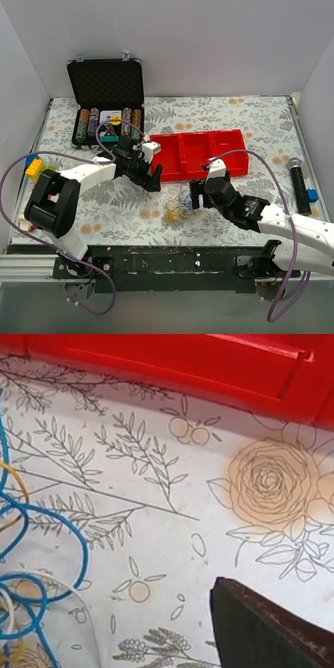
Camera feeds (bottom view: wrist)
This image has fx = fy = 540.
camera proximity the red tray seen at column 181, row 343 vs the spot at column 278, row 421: The red tray seen at column 181, row 343
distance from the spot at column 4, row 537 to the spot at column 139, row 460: 7.0 cm
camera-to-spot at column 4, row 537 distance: 23.4 cm
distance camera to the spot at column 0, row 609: 22.9 cm
